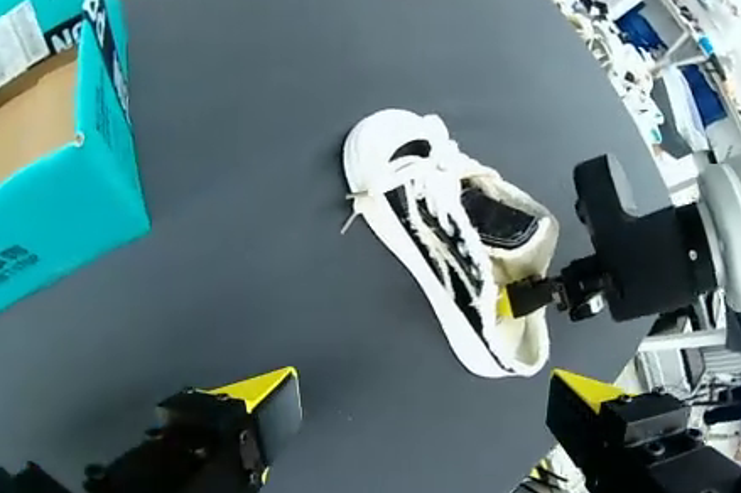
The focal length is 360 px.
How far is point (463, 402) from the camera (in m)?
0.30
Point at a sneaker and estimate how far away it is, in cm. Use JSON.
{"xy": [465, 232], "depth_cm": 23.4}
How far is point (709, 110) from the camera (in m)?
2.86
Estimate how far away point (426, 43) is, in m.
0.40
